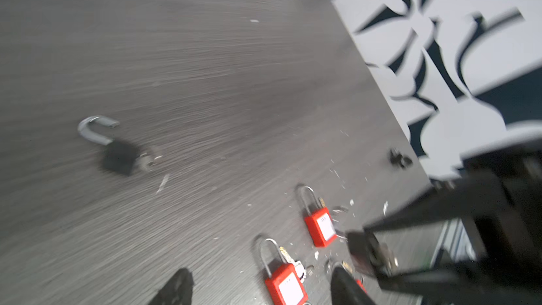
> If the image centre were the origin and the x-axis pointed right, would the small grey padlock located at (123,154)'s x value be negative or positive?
negative
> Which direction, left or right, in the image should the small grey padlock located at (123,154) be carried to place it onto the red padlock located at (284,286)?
right
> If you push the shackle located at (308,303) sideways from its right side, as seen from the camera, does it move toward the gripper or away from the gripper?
toward the gripper
